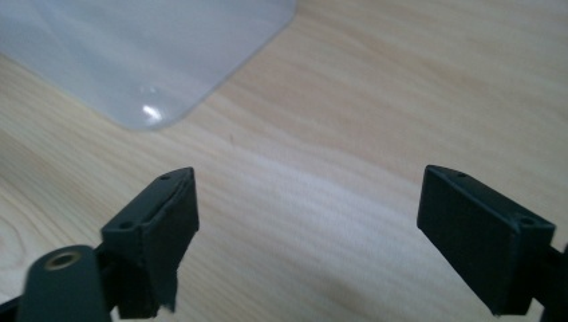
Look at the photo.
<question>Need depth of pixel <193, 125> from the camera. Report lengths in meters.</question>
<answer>Looks like 0.17 m.</answer>
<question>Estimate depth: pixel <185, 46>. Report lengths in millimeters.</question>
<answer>About 210 mm from the camera.</answer>
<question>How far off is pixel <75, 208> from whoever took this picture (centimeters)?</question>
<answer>It's roughly 14 cm from the lens.</answer>
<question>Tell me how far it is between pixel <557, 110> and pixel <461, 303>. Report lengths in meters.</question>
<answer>Approximately 0.16 m.</answer>
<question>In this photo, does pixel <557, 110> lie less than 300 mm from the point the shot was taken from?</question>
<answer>yes</answer>
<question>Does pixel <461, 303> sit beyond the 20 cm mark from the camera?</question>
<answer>no</answer>
